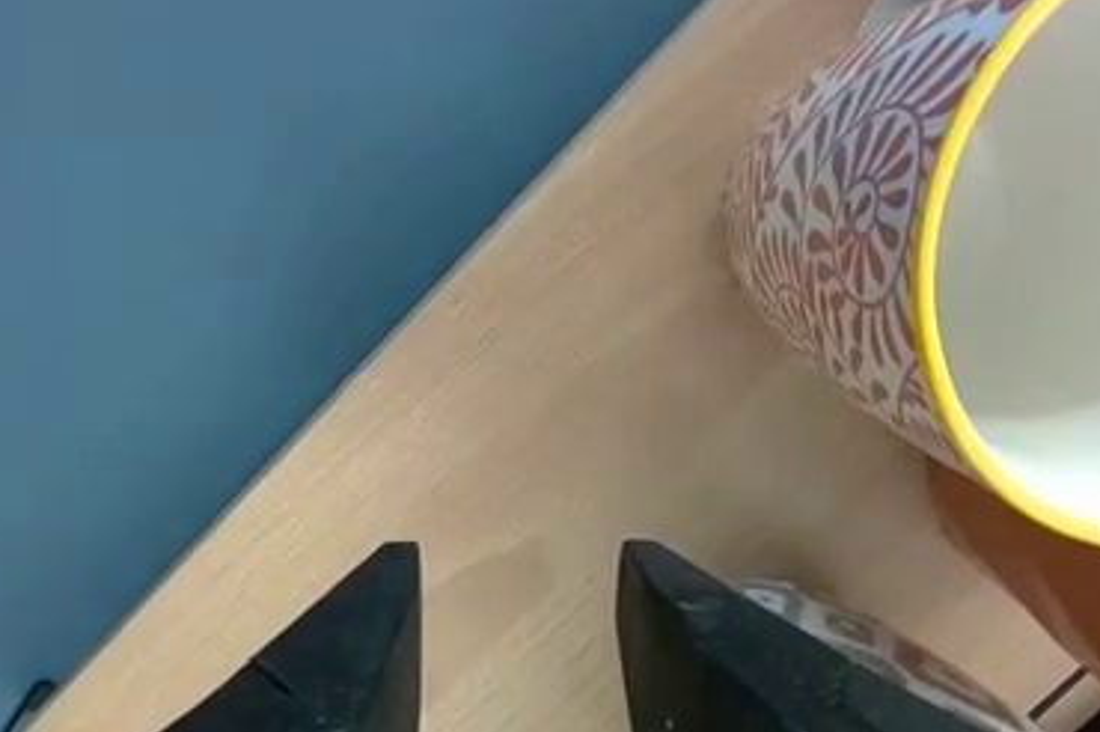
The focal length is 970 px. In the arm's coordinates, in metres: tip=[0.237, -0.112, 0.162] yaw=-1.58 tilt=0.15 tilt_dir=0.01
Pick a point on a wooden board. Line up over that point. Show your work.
Wooden board: pixel (542, 465)
Going straight down, the gripper lands at: (501, 397)
Offset right in the image: about 0.010 m
Offset up in the image: about -0.017 m
Image right, in the arm's axes = (cos(yaw), sin(yaw)) = (cos(-1.58), sin(-1.58)) = (-0.009, -1.000)
Image up, in the arm's axes = (-sin(yaw), cos(yaw)) = (1.000, -0.009)
Move = offset right * image right + offset up * image up = 0.010 * (-0.009, -1.000) + (-0.017) * (1.000, -0.009) = (-0.017, -0.010) m
Goal = tip + move = (0.237, -0.112) + (-0.017, -0.010) = (0.220, -0.122) m
Distance to move = sqrt((-0.017)^2 + (-0.010)^2) = 0.01972 m
Lined up to begin with (within 0.02 m)? 0.01972 < 0.02, so yes
